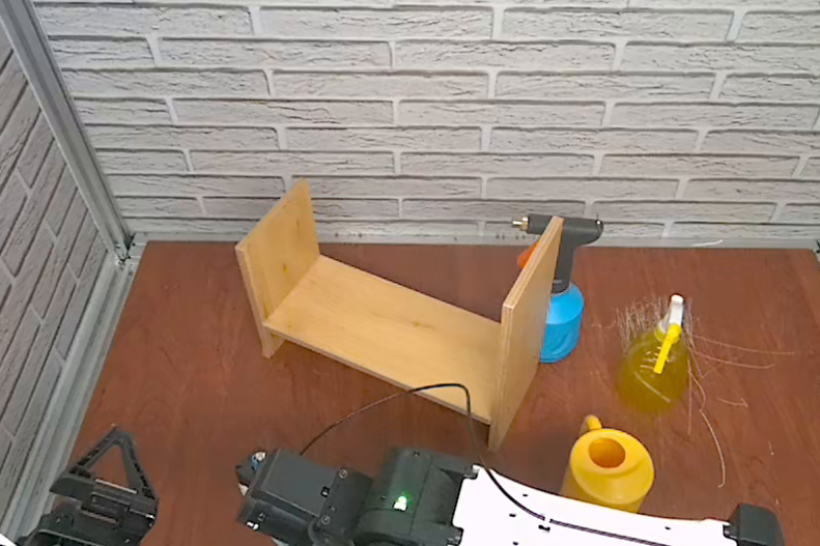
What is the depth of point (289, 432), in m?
1.017
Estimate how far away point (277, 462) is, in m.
0.533
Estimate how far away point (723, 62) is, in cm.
102.0
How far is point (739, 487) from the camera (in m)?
0.962
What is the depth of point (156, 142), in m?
1.124
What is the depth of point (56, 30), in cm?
98.2
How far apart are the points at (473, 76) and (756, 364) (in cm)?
57.6
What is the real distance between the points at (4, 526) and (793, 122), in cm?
121.7
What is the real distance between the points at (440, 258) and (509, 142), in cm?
22.0
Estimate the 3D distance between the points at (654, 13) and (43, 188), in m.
0.856
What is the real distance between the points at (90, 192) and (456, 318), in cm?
60.5
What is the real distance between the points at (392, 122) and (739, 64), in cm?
48.7
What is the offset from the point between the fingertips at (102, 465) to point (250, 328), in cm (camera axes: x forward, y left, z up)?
46.0, 0.2, 9.7
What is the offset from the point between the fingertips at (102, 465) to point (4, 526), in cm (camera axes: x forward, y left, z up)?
38.5, 29.8, -15.6
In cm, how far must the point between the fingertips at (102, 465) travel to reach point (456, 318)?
55.3
